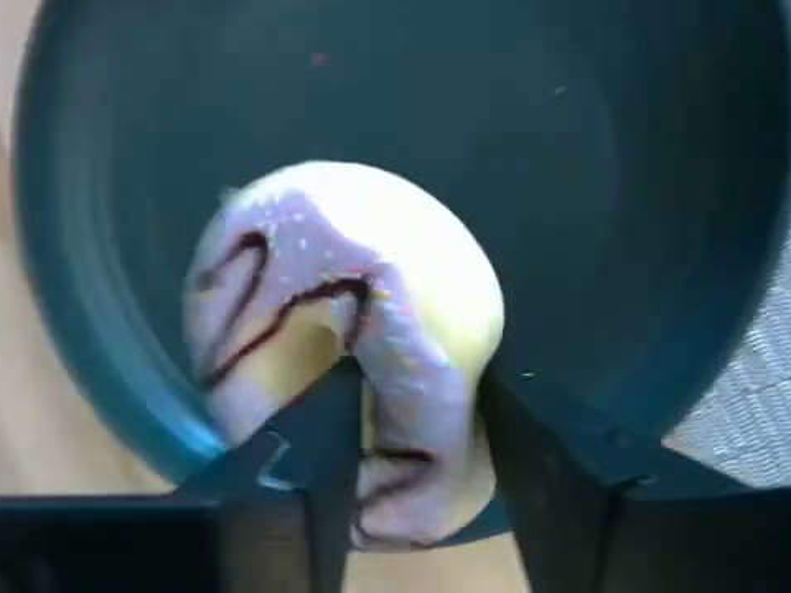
* **fingertip-to-black plate at column 590, row 117 lateral offset:** Right 4.2 cm
* **camera range to the black plate at column 590, row 117:** 13.4 cm
